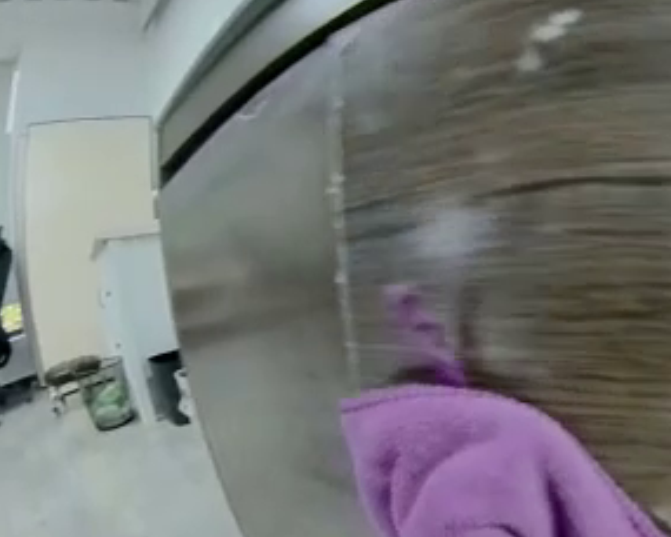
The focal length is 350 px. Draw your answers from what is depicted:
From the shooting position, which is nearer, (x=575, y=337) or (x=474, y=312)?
(x=575, y=337)

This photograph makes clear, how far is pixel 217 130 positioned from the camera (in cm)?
33.5

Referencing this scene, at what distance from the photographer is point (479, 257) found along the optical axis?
9.8 centimetres

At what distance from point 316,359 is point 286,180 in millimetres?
116

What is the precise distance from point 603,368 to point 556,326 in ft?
0.05

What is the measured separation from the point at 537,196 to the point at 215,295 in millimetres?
319

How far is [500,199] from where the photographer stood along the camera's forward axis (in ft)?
0.30

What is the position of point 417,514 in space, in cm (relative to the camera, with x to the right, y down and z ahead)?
(1.9, 6.7, 8.1)

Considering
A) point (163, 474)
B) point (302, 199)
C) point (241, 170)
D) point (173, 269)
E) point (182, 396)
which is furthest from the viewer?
point (182, 396)

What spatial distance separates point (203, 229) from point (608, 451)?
0.37 meters

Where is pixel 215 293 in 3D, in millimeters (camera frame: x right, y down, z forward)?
(-111, 19, 354)

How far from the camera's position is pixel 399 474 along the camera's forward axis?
0.306 ft

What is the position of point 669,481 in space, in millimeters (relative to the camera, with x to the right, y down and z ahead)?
(80, 48, 50)

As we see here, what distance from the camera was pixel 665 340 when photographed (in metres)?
0.06

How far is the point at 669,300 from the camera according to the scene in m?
0.06

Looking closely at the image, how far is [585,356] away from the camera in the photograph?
0.233 ft

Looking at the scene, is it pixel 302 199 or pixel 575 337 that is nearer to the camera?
pixel 575 337

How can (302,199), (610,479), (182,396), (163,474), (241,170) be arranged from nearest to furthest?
(610,479)
(302,199)
(241,170)
(163,474)
(182,396)

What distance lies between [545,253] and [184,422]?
1657 millimetres

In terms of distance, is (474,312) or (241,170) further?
(241,170)

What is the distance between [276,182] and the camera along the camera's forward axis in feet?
0.85

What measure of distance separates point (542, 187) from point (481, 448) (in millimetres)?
72

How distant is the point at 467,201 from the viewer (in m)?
0.10
